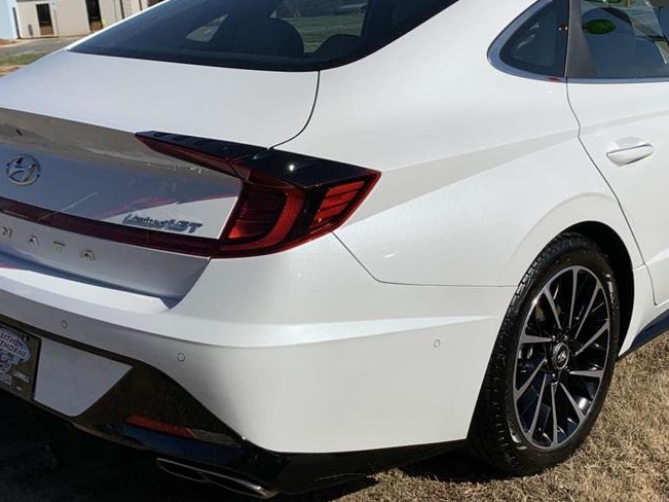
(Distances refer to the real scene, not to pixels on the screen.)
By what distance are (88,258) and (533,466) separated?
1500mm

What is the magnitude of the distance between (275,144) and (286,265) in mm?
305

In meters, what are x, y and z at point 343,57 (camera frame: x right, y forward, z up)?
(0.03, 2.58, 0.55)

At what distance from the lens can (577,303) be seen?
292 cm

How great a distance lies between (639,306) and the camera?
316 cm

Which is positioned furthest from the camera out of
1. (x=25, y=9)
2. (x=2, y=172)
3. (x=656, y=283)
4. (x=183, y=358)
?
(x=25, y=9)

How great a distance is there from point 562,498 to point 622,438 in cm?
44

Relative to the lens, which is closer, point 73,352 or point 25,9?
point 73,352

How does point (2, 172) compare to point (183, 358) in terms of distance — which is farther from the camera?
point (2, 172)

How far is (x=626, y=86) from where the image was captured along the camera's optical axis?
307cm

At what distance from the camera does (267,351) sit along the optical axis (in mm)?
2142

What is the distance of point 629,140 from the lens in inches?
117

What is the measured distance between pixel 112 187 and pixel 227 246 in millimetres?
405

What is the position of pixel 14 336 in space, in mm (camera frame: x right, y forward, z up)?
(-873, 2561, -234)

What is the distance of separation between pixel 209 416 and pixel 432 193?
31.3 inches

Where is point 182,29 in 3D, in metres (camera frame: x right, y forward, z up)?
(-0.52, 3.15, 0.76)

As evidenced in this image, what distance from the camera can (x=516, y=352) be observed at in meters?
2.65

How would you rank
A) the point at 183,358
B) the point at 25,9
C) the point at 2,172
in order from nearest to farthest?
the point at 183,358 → the point at 2,172 → the point at 25,9

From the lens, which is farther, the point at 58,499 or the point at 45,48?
the point at 45,48

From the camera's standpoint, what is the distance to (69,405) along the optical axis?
247 cm

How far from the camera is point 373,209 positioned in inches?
88.6

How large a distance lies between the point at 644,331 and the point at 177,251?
1.88m

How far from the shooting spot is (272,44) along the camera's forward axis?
2863mm
